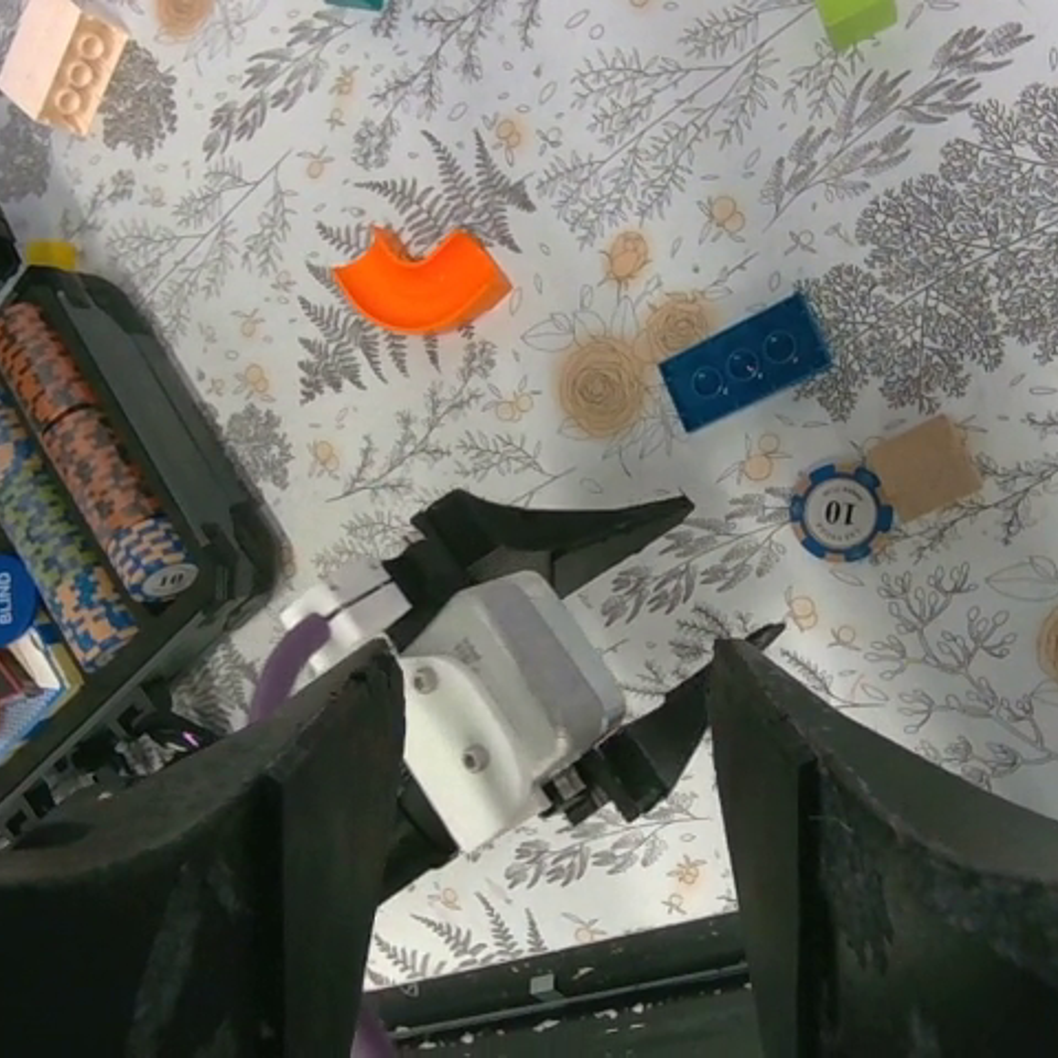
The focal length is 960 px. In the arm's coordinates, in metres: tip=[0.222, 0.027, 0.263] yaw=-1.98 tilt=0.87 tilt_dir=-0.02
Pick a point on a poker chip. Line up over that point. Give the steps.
Poker chip: at (840, 512)
Going straight down, the gripper lands at: (832, 532)
Error right in the image ≈ 0.003 m
Error up in the image ≈ 0.009 m
Image right, in the arm's axes = (cos(yaw), sin(yaw)) = (cos(-1.98), sin(-1.98)) = (-0.398, -0.917)
Image up, in the arm's axes = (-sin(yaw), cos(yaw)) = (0.917, -0.398)
Move = error right * image right + error up * image up = 0.003 * (-0.398, -0.917) + 0.009 * (0.917, -0.398) = (0.007, -0.006) m
New position = tip + move = (0.222, 0.027) + (0.007, -0.006) = (0.229, 0.021) m
Length of the move = sqrt(0.007^2 + (-0.006)^2) = 0.009 m
Already lined up (within 0.02 m)? 0.009 < 0.02, so yes
